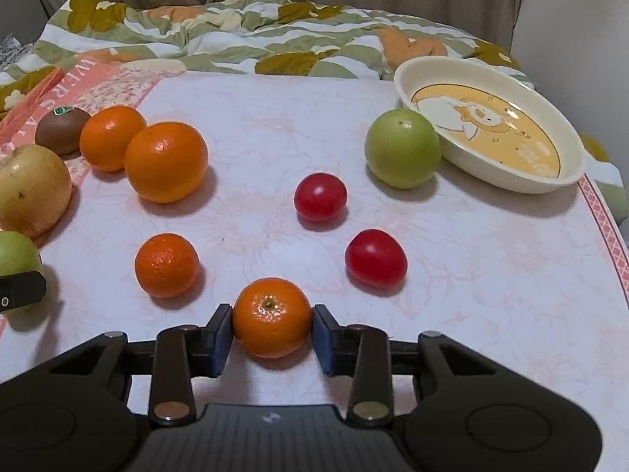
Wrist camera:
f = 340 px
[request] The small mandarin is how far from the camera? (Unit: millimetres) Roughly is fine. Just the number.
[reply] 130
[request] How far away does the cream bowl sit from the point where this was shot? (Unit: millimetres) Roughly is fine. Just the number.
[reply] 192
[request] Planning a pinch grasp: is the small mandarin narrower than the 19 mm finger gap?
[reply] no
